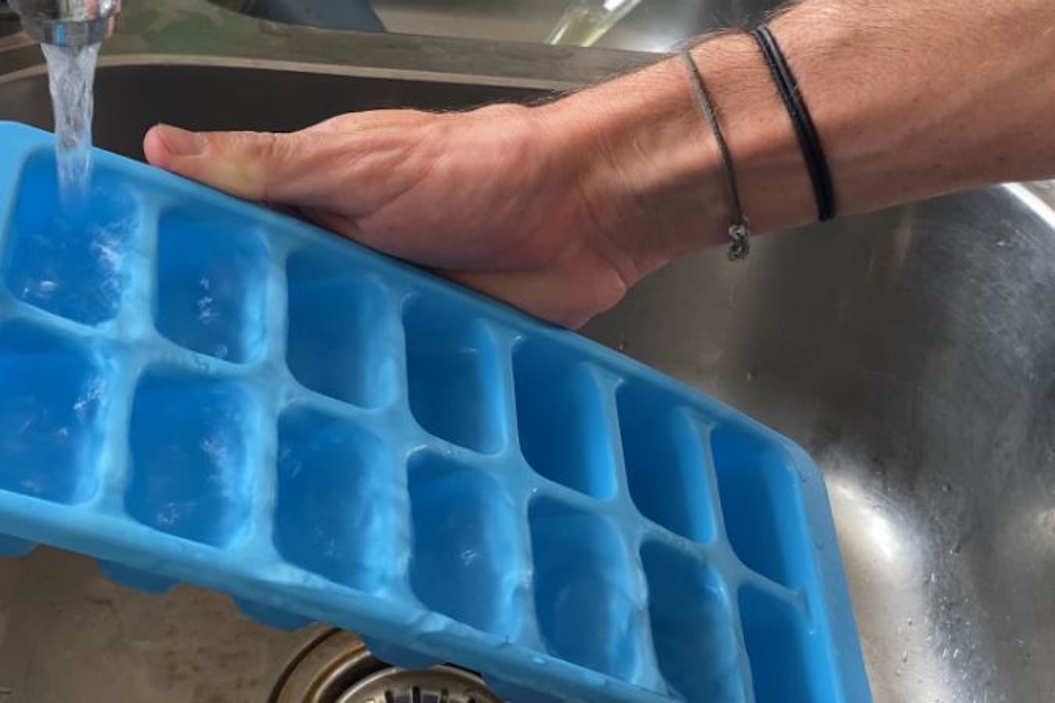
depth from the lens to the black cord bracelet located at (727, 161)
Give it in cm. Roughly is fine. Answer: It's about 57 cm away.
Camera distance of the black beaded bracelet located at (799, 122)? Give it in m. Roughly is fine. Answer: Somewhere near 0.56 m.
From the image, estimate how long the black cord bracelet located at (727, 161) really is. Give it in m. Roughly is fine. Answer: 0.07 m end to end.
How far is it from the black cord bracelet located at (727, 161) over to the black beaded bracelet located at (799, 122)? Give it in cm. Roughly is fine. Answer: Roughly 3 cm in a straight line.
